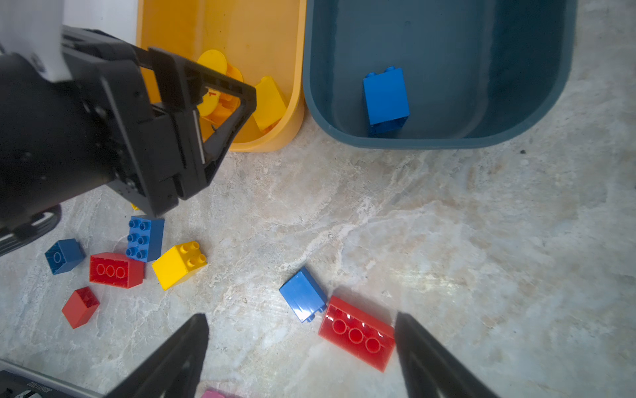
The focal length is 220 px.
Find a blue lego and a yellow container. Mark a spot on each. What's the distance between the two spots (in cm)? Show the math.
Blue lego: pixel (385, 87), depth ~ 18.6 cm
Yellow container: pixel (255, 31), depth ~ 25.0 cm
Gap in the image plane ~ 15.1 cm
Depth gap = 25.0 - 18.6 = 6.4 cm
Distance = sqrt(gap in the image plane**2 + depth gap**2) = sqrt(15.1**2 + 6.4**2) = 16.4 cm
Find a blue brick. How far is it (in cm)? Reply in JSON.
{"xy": [144, 235], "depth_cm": 26.7}
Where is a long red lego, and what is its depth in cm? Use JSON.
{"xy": [349, 328], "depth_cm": 20.7}
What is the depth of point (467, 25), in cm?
19.8
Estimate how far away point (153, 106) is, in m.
0.105
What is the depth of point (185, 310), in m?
0.274
